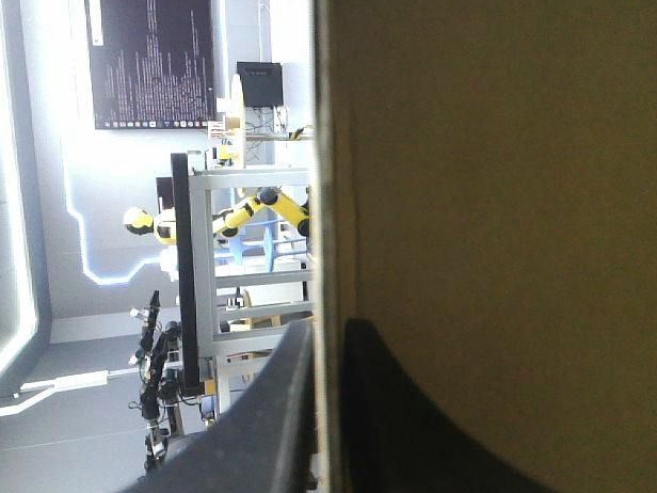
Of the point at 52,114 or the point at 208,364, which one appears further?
the point at 52,114

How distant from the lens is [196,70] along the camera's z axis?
4.434 metres

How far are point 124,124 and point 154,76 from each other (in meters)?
0.477

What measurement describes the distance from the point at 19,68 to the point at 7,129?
1.713ft

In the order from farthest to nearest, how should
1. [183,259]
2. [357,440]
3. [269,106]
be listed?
[269,106]
[183,259]
[357,440]

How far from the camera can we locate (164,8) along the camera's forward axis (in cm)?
430.5

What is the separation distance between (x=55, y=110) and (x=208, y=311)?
3.707m

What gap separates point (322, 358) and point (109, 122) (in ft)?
15.752

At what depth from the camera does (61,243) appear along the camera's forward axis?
14.982ft

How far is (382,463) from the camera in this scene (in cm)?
6.7

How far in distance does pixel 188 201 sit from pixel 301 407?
1.413 m

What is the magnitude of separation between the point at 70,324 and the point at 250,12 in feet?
10.229

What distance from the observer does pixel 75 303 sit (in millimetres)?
4677

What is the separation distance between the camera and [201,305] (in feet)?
4.812

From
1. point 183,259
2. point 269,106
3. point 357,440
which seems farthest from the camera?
point 269,106

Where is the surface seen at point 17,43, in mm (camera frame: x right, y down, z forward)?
(-2470, -1620, 4161)

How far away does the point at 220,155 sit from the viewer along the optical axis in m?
3.512

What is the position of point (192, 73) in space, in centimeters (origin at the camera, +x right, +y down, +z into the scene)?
(-115.5, -147.6, 443.3)

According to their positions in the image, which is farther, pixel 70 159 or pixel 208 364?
pixel 70 159

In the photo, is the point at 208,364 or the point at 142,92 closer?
the point at 208,364

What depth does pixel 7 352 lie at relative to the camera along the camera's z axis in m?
4.186

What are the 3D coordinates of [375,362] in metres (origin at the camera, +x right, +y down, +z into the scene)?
(0.008, 0.021, 0.096)

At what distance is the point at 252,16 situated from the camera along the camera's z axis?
443.1 cm
